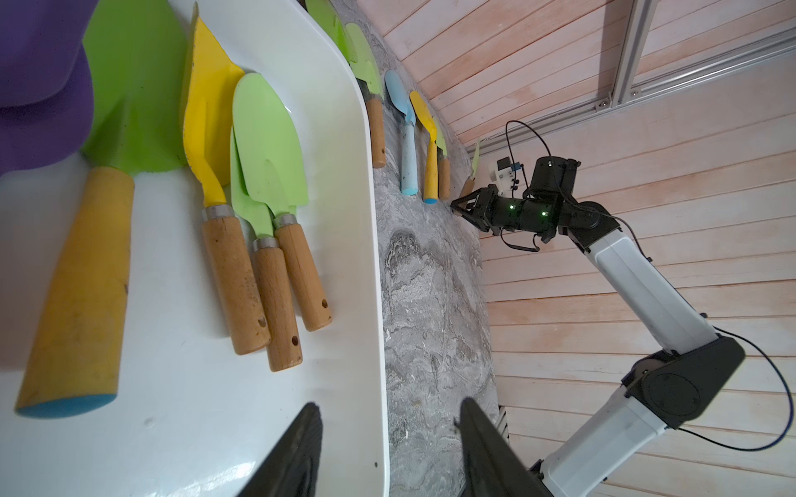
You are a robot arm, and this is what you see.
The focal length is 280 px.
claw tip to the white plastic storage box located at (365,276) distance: 13.3 cm
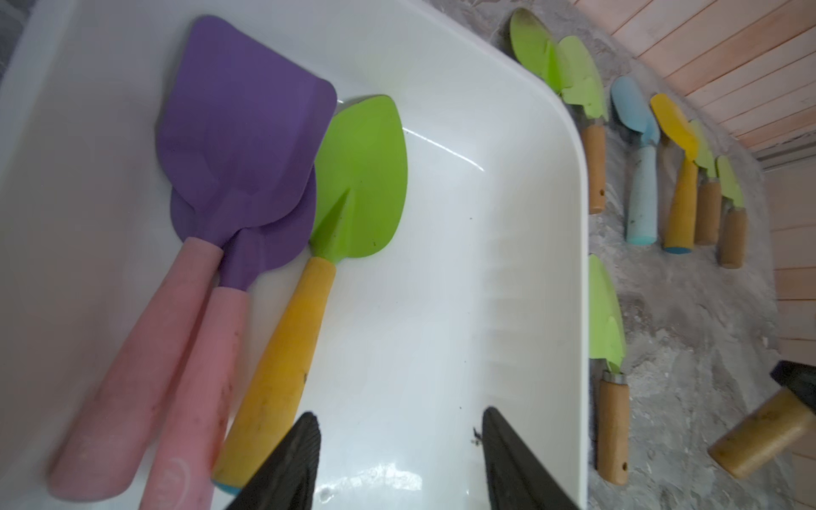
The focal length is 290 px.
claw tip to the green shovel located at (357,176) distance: 13.3 cm
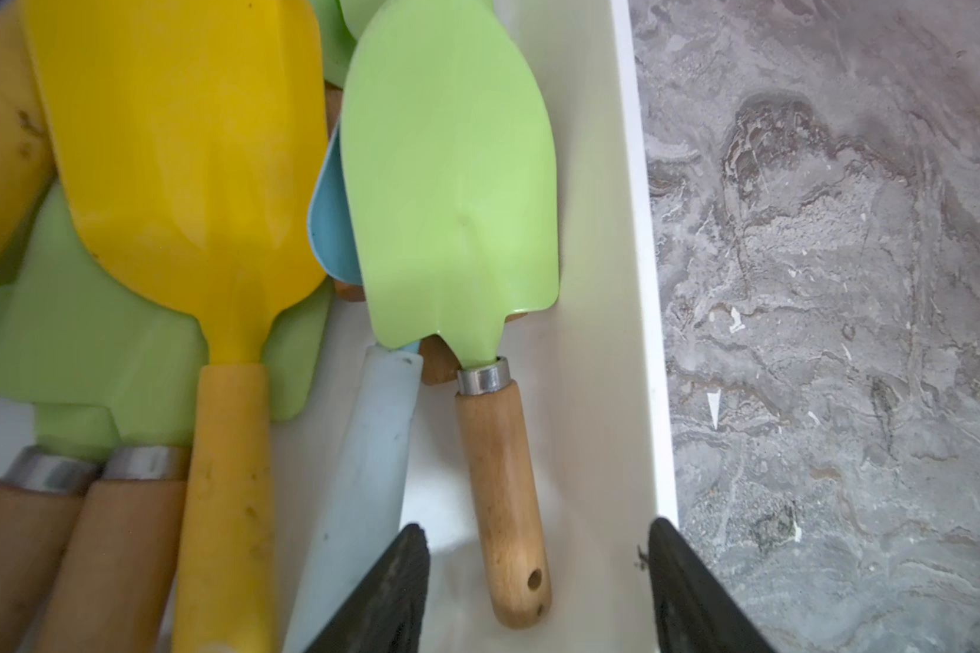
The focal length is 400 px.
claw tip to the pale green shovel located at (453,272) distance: 7.5 cm
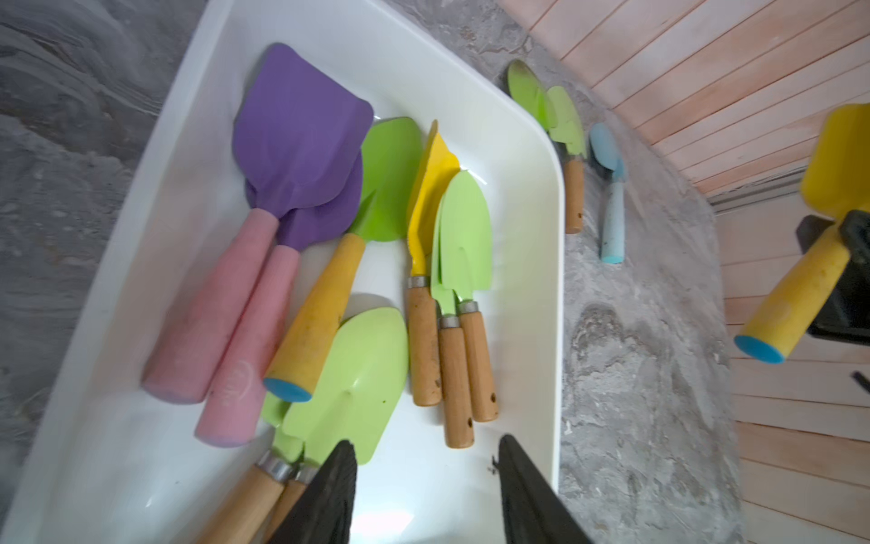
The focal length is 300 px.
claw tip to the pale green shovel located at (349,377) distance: 10.8 cm
